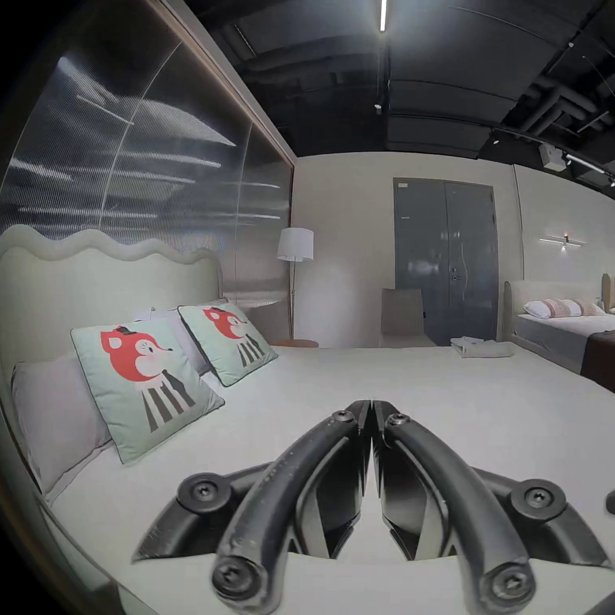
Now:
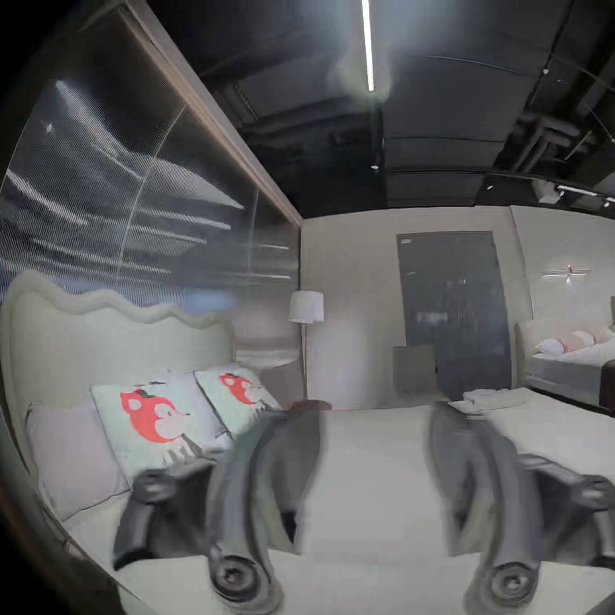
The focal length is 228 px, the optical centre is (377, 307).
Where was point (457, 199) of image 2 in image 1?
[460, 150]
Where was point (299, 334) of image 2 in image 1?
[287, 274]
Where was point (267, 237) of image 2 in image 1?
[259, 175]
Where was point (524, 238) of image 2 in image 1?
[524, 198]
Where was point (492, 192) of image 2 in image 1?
[497, 147]
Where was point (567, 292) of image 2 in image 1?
[561, 260]
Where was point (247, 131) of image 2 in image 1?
[244, 67]
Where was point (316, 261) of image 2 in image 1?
[309, 200]
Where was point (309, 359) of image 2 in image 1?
[296, 298]
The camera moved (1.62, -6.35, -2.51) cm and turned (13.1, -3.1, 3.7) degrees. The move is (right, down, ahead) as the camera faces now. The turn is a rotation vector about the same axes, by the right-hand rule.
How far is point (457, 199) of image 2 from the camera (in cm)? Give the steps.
Match in image 1: (460, 150)
Lens distortion: too large to triangulate
Estimated depth ≈ 298.7 cm
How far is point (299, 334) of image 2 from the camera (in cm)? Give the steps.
Match in image 1: (287, 274)
Lens distortion: small
With the camera's turn undone = (287, 274) rotated by (-13.1, 3.1, -3.7) degrees = (301, 332)
Shift in x = 301 − 299 = 2 px, too small to triangulate
Estimated depth ≈ 285.1 cm
